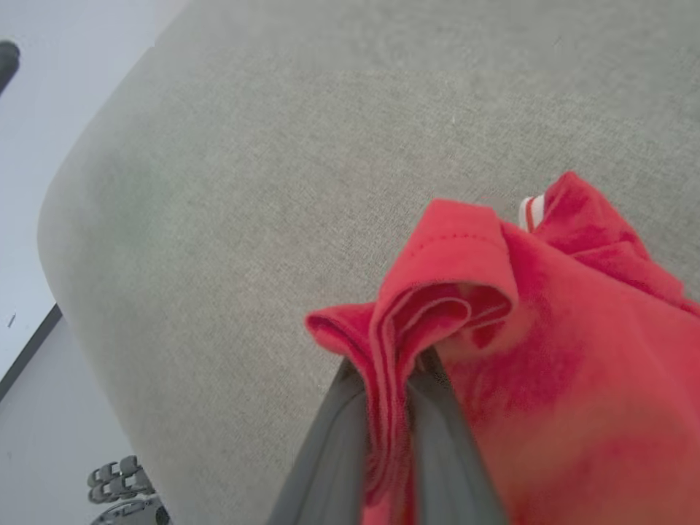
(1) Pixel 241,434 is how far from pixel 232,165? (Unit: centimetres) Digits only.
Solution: 17.7
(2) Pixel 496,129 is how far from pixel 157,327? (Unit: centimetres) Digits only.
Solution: 25.2
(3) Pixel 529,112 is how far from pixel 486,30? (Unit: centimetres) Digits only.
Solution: 7.2
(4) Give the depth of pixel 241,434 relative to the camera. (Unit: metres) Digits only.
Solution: 0.206
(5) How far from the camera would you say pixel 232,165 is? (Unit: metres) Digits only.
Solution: 0.265
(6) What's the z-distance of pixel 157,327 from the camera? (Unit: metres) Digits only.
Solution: 0.262
